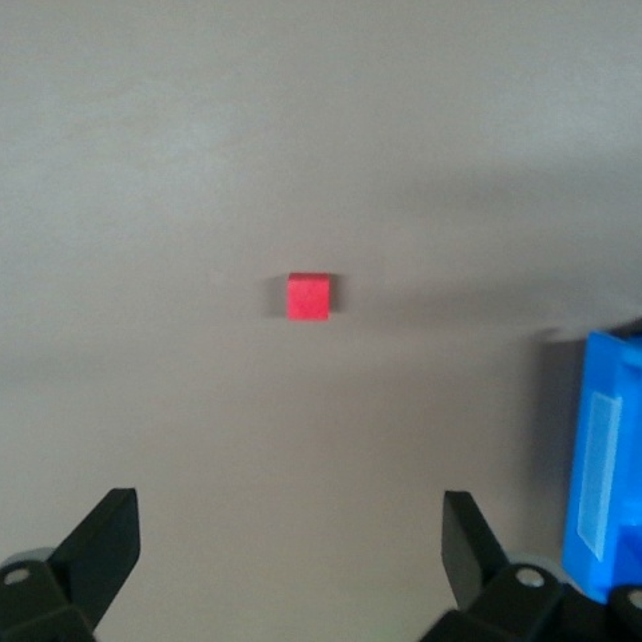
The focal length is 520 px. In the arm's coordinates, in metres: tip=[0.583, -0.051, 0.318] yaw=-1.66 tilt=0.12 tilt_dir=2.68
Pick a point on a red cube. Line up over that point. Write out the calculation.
Red cube: at (309, 296)
Spot straight below the gripper: (324, 327)
Error right in the picture ≈ -0.011 m
Error up in the picture ≈ 0.033 m
Picture right, in the arm's axes = (cos(yaw), sin(yaw)) = (cos(-1.66), sin(-1.66)) = (-0.089, -0.996)
Picture up, in the arm's axes = (-sin(yaw), cos(yaw)) = (0.996, -0.089)
Move = error right * picture right + error up * picture up = -0.011 * (-0.089, -0.996) + 0.033 * (0.996, -0.089) = (0.034, 0.008) m
Target = tip + move = (0.583, -0.051) + (0.034, 0.008) = (0.617, -0.043) m
Length of the move = sqrt(0.034^2 + 0.008^2) = 0.035 m
Lined up to begin with (within 0.02 m)? 0.035 >= 0.02, so no
